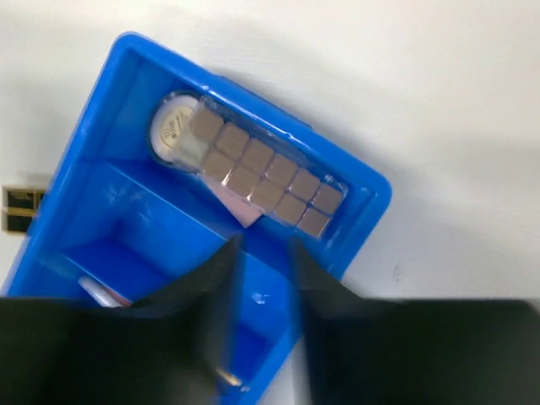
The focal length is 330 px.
How far from the tips of my gripper is the blue divided bin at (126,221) in centimeters?
20.5 centimeters.
